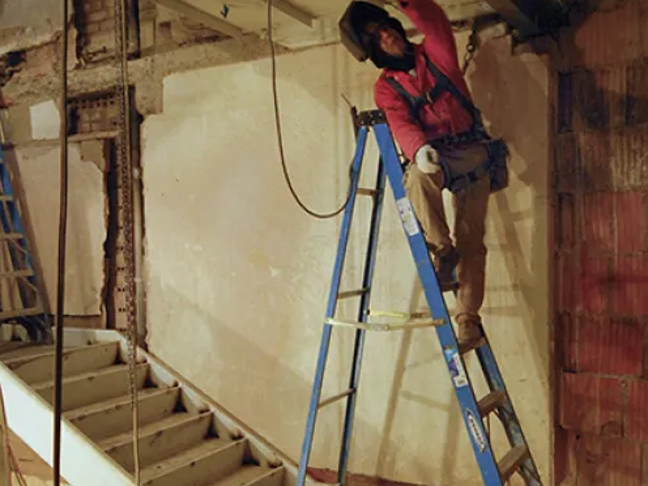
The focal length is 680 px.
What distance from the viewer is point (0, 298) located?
4.41 metres

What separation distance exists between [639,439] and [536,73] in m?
1.54

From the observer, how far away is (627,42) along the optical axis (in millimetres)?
2841

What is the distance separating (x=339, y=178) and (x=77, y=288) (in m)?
1.92

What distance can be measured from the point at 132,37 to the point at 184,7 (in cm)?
100

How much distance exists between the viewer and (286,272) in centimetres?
350

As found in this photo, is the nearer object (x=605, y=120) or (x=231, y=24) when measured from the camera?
(x=605, y=120)

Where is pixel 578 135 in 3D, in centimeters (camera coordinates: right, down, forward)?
(102, -43, 291)

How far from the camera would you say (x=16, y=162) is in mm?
4437

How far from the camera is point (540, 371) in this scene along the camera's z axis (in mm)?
2968

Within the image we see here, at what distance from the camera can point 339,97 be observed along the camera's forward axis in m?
3.35

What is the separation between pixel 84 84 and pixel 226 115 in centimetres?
109

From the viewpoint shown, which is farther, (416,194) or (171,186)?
(171,186)

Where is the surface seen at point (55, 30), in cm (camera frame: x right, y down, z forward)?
(-170, -135, 428)

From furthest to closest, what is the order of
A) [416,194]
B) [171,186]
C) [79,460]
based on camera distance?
[171,186]
[79,460]
[416,194]

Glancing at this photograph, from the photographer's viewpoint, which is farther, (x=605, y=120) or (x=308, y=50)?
(x=308, y=50)

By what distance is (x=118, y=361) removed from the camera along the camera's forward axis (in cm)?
406

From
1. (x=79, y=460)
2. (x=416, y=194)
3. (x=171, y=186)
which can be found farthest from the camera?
(x=171, y=186)

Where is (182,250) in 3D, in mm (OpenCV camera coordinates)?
(-802, 41, 3811)

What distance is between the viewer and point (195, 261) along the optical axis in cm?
377

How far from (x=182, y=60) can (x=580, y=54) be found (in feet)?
6.67

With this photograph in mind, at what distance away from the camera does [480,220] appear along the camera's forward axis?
2799mm

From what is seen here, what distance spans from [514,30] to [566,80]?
304 mm
